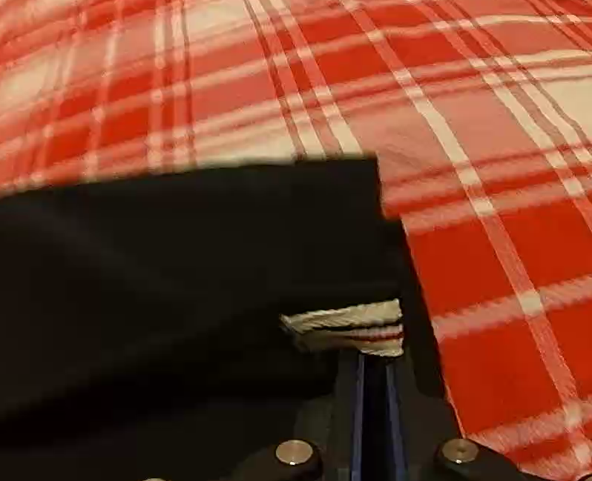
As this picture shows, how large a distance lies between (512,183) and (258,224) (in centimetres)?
10.7

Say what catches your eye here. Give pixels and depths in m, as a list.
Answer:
- black cloth (66,297): 0.174 m

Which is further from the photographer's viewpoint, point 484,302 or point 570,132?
point 570,132

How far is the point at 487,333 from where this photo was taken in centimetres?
14.3

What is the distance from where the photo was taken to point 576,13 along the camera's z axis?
0.236 metres

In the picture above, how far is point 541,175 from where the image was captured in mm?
174

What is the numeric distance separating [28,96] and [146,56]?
0.358ft

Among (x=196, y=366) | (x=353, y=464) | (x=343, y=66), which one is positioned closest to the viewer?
(x=353, y=464)

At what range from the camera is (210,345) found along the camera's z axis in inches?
5.86

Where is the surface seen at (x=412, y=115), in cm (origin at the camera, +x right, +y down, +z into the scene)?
(5.4, -5.9, 20.5)

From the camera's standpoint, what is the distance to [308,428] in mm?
91

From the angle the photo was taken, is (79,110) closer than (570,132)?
No

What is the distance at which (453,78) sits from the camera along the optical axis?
0.702ft

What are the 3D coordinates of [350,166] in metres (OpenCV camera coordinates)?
(0.023, -0.031, 0.189)

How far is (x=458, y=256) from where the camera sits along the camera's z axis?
161 millimetres

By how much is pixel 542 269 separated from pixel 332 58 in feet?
0.527

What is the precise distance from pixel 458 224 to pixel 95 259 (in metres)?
0.150

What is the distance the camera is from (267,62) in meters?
0.249
